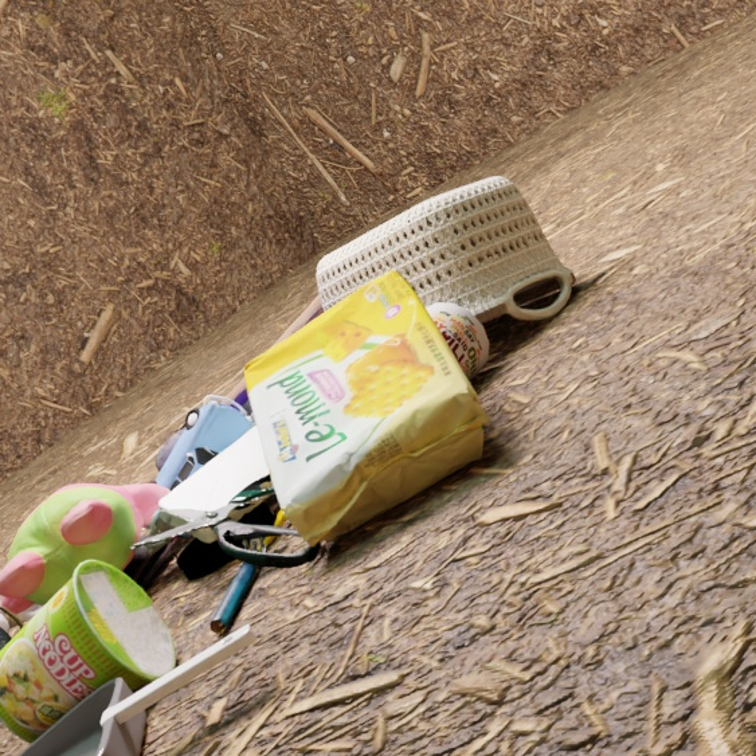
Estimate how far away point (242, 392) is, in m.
1.34
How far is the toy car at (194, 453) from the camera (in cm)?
119.7
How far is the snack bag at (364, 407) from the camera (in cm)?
94.3
